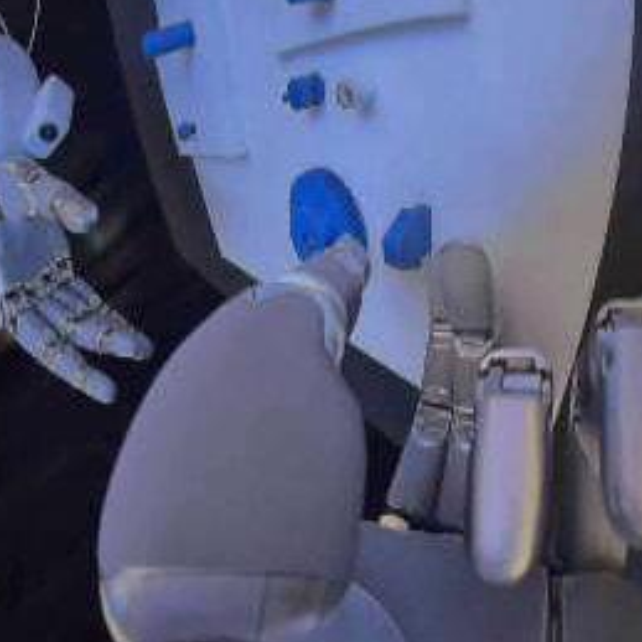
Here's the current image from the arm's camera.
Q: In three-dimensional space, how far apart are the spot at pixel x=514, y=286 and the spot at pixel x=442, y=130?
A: 2.4 inches
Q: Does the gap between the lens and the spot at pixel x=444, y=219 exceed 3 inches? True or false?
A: True
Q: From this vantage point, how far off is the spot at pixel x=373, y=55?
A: 5.0 inches
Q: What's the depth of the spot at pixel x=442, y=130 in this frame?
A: 4.8 inches
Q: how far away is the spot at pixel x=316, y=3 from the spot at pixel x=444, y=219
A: 3.9 inches
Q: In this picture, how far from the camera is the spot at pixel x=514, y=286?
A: 5.1 inches
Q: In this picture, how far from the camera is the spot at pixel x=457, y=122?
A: 4.5 inches
